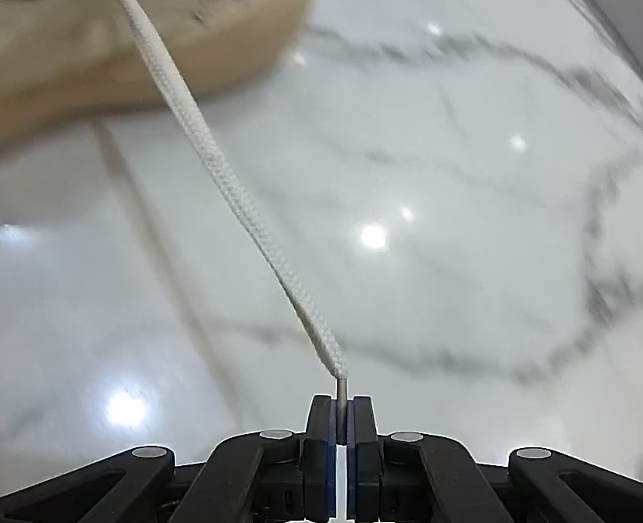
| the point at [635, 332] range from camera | 35.9 cm |
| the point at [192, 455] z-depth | 23.1 cm |
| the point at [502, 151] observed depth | 35.7 cm |
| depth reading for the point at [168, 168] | 26.6 cm |
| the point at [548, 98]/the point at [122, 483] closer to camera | the point at [122, 483] |
